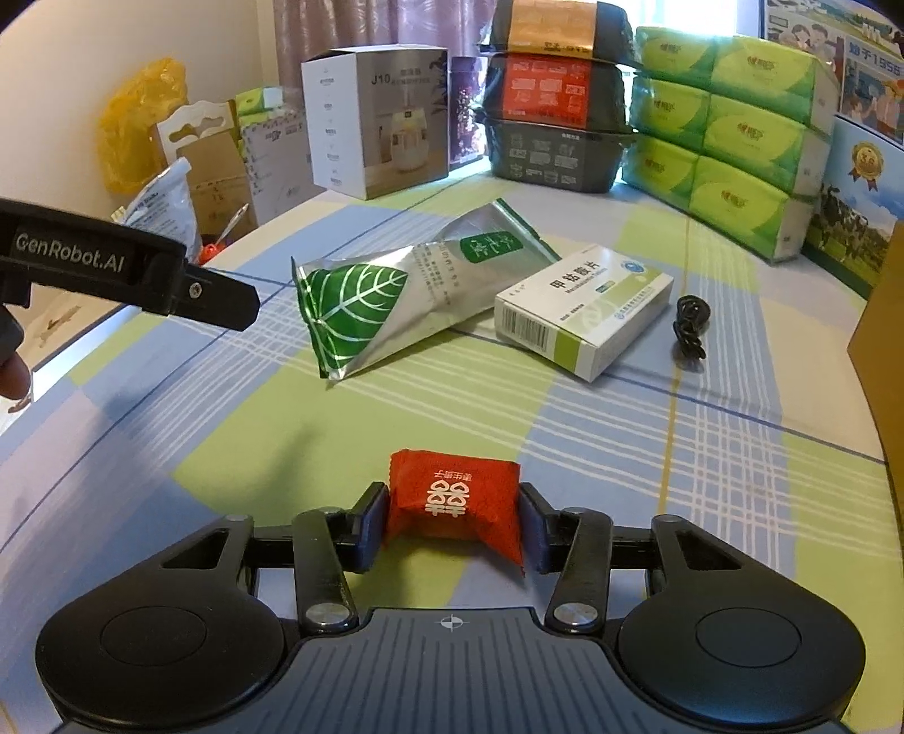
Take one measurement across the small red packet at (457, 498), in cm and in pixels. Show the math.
Real size ~ 2.6 cm
Opposite edges: (453, 537), (463, 456)
Size in the image = sqrt((463 - 453)**2 + (537 - 456)**2) = 82 px
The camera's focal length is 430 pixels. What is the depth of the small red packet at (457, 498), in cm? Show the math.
Distance from the camera = focal length * real size / size in the image = 430 * 2.6 / 82 = 13.6 cm
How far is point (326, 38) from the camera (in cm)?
121.4
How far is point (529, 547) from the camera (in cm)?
10.8
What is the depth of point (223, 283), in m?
0.141
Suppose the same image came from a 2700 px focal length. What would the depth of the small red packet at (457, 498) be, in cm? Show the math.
Distance from the camera = focal length * real size / size in the image = 2700 * 2.6 / 82 = 85.6 cm
